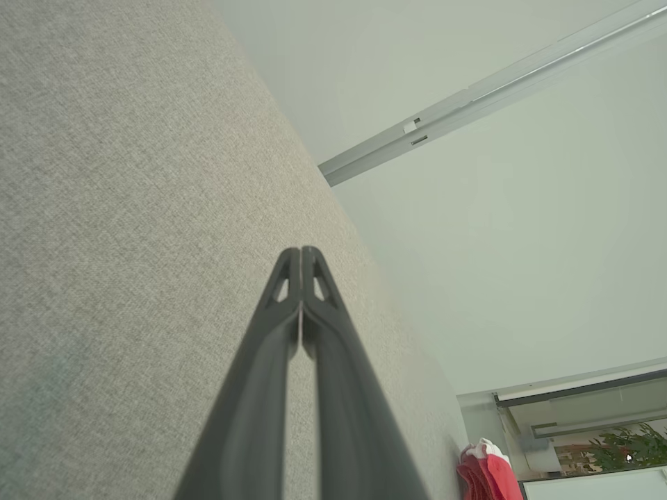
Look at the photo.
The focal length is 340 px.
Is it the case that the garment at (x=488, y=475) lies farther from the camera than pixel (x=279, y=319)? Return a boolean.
true

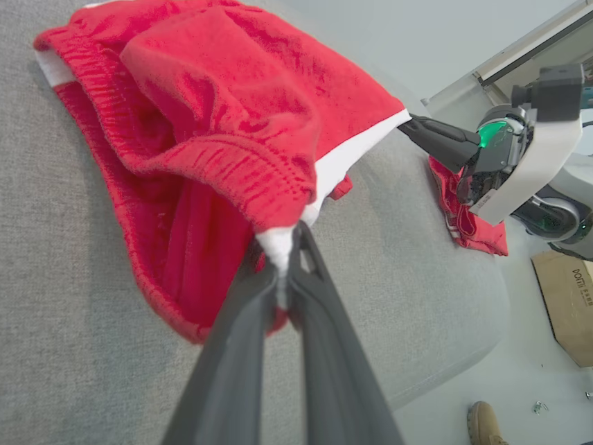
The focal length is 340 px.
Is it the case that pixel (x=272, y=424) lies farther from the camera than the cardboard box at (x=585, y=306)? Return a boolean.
false

